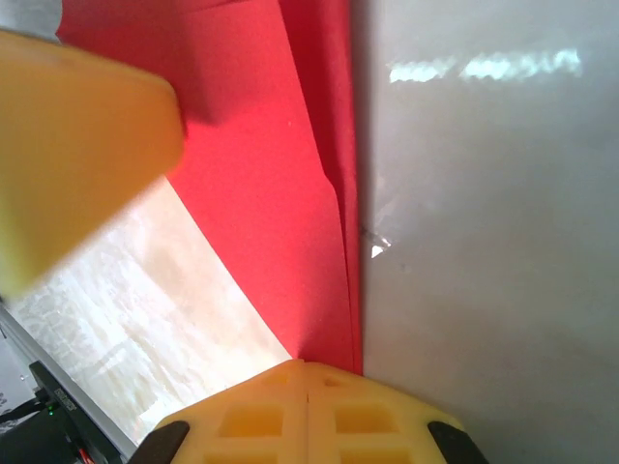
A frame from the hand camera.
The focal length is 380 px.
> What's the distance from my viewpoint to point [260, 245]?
~80 mm
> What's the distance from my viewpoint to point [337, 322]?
~74 mm
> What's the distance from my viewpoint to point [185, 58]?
~70 mm
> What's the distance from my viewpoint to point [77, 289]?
~199 mm
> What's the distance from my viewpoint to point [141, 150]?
~67 mm
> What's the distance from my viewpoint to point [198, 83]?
~71 mm
